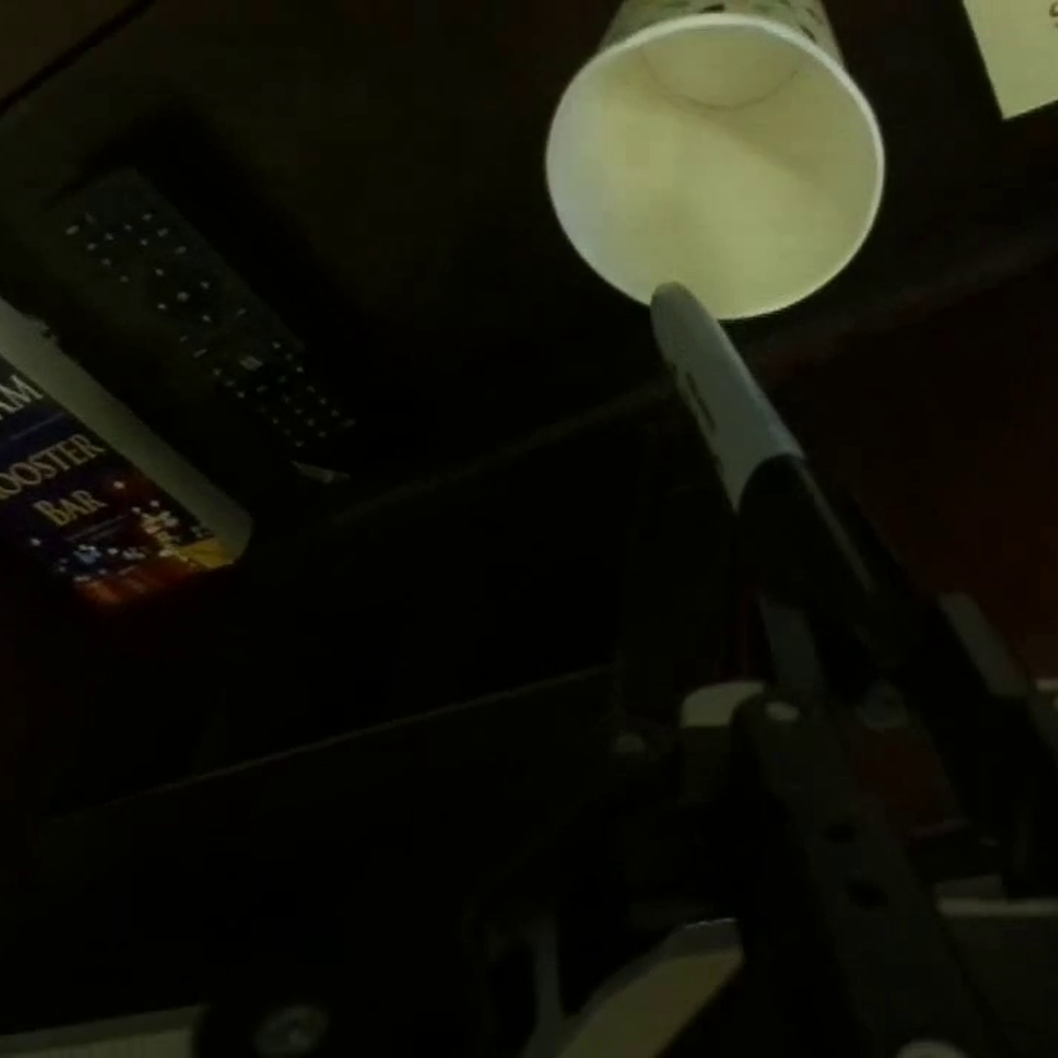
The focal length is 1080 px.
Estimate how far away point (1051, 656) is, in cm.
32.2
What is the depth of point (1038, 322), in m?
0.40
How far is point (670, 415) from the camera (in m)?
0.49
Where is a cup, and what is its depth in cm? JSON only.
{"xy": [717, 162], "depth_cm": 33.0}
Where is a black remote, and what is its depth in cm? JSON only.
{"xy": [212, 315], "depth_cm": 43.3}
